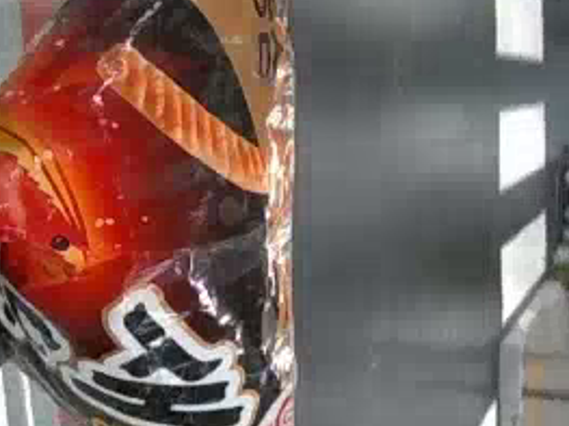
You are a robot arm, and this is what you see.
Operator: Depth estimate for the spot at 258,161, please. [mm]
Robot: 196mm
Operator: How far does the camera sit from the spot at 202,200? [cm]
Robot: 19.3cm
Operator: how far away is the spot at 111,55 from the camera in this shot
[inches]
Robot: 7.1in
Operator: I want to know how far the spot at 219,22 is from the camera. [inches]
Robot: 7.4in
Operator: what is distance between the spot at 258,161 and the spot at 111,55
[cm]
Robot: 4.1cm
